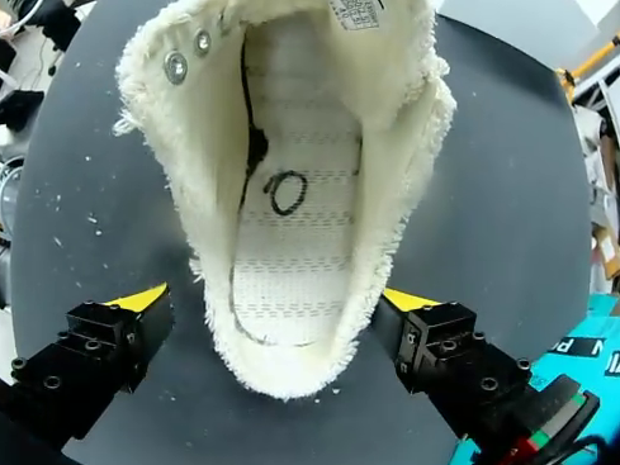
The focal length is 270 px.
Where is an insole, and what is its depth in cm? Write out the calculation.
Position in the image: (296, 218)
Edge pixels: (249, 177), (355, 183)
Size in pixels = √((355 - 249)² + (183 - 177)²) = 106 px
Actual size ≈ 5.9 cm
Distance = focal length × actual size / size in pixels = 270 × 5.9 / 106 = 15.0 cm
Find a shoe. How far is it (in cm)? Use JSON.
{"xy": [290, 104], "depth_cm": 15.8}
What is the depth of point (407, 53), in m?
0.062
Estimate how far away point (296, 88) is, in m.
0.161
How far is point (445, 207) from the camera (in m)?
0.160
